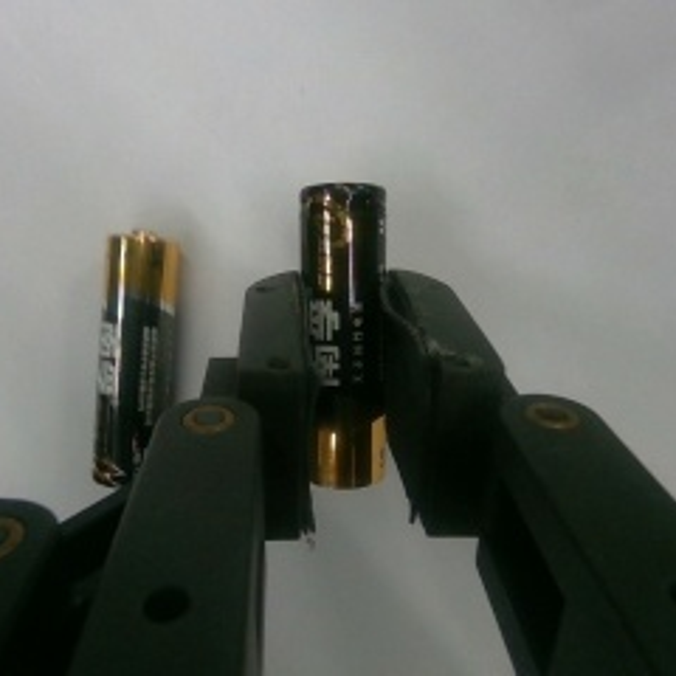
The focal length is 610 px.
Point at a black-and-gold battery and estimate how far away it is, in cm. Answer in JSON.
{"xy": [133, 381], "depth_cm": 11.6}
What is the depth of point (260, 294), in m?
0.10
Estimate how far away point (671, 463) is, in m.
0.12
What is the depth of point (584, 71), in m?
0.12
